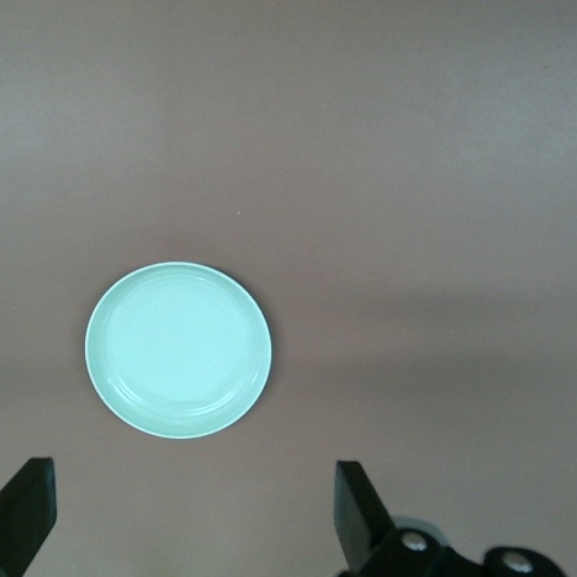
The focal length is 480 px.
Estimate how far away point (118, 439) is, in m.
0.561
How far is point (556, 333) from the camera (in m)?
0.520
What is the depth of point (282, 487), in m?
0.570
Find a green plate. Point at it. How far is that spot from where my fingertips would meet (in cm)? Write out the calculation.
Where the fingertips would meet: pixel (199, 471), depth ≈ 16.4 cm
Green plate: pixel (179, 350), depth ≈ 53.0 cm
Ahead = object depth - fingertip depth = 53.0 - 16.4 = 36.6 cm
Right of the fingertips ≈ -4.6 cm
Down from the fingertips ≈ -0.1 cm
Distance = sqrt(ahead^2 + right^2 + down^2) = sqrt(36.6^2 + (-4.6)^2 + (-0.1)^2) = 36.9 cm
